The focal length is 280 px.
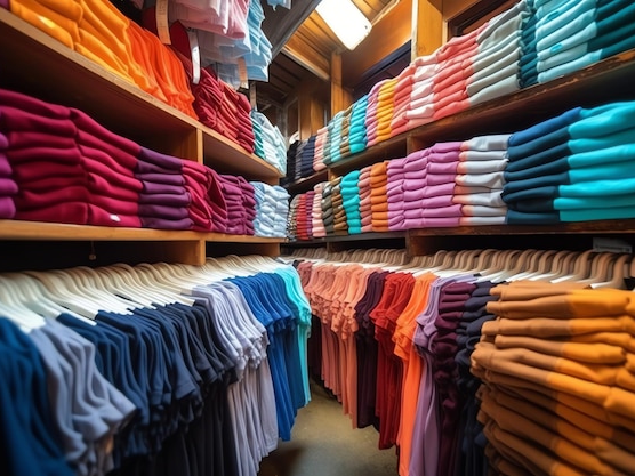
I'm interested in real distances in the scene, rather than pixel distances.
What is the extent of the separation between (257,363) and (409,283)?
0.67 meters

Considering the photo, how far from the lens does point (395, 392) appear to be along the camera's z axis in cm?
123

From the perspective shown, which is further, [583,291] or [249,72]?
[249,72]

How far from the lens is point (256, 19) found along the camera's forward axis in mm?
1537

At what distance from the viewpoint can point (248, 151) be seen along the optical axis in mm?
1656

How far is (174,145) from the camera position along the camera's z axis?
4.06ft

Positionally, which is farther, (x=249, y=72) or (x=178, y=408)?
(x=249, y=72)

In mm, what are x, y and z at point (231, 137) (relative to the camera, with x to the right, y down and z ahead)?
(-447, -527, 1498)

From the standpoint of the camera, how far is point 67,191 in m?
0.68

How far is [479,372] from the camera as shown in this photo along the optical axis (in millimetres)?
685

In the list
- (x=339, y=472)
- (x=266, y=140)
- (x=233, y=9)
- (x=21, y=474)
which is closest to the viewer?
(x=21, y=474)

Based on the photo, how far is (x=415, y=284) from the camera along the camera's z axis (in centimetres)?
114

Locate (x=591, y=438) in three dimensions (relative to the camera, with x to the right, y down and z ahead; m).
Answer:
(0.49, 0.36, 0.48)

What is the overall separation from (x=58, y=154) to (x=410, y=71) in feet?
5.35

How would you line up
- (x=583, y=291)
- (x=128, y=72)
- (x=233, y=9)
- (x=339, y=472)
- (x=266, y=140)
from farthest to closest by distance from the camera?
(x=266, y=140)
(x=339, y=472)
(x=233, y=9)
(x=128, y=72)
(x=583, y=291)

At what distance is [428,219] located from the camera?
4.58 ft

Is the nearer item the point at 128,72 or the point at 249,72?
the point at 128,72

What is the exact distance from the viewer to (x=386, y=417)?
49.5 inches

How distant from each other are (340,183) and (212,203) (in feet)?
3.51

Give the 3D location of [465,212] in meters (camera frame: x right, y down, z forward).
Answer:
(0.67, -0.11, 1.25)

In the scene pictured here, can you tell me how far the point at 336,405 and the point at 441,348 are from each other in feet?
5.41

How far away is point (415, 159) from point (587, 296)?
3.59 feet

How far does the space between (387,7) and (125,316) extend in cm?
269
